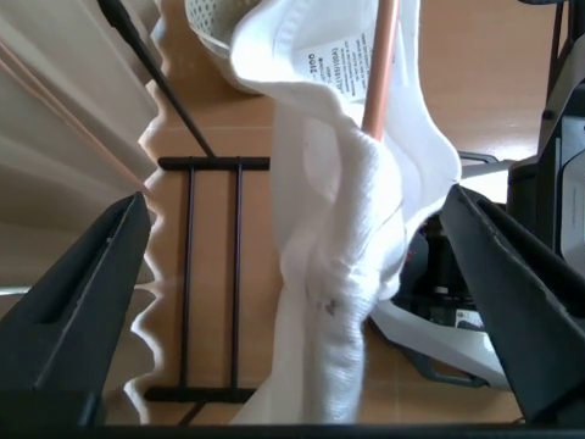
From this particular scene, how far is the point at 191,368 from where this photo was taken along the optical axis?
1253 mm

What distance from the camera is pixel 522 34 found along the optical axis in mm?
1384

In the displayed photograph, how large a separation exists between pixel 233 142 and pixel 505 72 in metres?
0.944

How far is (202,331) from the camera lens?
1270 mm

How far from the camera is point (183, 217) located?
52.35 inches

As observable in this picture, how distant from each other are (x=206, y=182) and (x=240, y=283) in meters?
0.364

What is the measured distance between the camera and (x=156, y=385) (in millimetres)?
1246

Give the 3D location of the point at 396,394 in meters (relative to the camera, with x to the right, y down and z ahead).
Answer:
(0.296, 0.500, 1.148)

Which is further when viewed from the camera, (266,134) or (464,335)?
(266,134)

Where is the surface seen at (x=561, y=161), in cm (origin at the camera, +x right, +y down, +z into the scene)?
(27.1, -5.9, 41.6)

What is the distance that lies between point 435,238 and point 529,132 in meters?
0.579

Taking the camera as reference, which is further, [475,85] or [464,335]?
[475,85]

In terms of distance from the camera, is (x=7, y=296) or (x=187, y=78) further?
(x=187, y=78)

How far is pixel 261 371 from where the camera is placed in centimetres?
123.4

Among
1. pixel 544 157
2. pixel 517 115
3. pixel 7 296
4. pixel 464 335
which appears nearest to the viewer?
pixel 544 157

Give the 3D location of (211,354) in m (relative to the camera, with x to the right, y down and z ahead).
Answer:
(-0.260, 0.432, 1.257)

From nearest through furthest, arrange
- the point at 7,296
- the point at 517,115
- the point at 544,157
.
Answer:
the point at 544,157 → the point at 7,296 → the point at 517,115

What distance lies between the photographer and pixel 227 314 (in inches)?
50.21

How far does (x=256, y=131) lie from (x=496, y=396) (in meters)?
1.084

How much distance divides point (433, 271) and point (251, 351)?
23.77 inches

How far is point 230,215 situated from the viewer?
4.355 feet

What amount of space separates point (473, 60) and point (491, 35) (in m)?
0.108

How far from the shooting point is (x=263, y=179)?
4.386 ft
